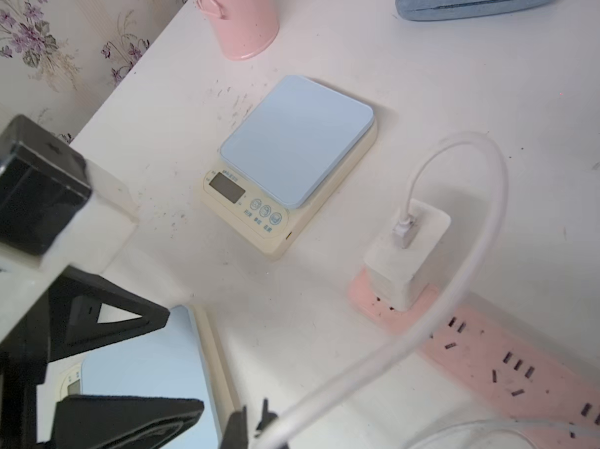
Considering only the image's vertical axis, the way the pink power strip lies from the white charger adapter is down.
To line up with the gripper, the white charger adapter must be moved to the left in this image.
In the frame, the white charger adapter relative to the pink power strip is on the left.
